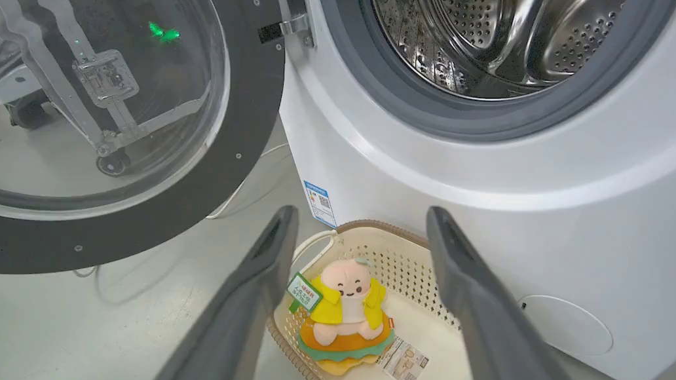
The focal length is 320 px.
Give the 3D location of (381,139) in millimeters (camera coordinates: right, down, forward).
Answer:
(62, -73, 460)

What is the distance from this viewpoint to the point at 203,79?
415mm

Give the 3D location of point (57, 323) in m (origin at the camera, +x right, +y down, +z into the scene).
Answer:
(-0.599, 0.285, 0.683)

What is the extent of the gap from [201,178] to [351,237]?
24.4 cm

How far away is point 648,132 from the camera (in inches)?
9.41

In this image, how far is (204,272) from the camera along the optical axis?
0.721 metres

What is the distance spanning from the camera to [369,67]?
411 mm

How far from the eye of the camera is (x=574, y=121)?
27.7cm

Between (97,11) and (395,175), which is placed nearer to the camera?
(97,11)

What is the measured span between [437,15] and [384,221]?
1.505ft

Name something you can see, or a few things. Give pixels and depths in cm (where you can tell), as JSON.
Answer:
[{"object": "steel drum", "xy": [492, 21], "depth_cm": 61.1}, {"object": "door", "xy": [249, 128], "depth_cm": 45.7}, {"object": "grey rubber ring", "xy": [394, 94]}]

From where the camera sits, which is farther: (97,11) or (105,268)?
(105,268)

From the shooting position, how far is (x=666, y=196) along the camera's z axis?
238 mm

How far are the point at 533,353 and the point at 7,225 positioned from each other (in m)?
0.464

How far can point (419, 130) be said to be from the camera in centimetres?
40.6

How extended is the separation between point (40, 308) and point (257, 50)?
794mm

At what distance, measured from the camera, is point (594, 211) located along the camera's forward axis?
28.7 cm

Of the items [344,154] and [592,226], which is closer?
[592,226]
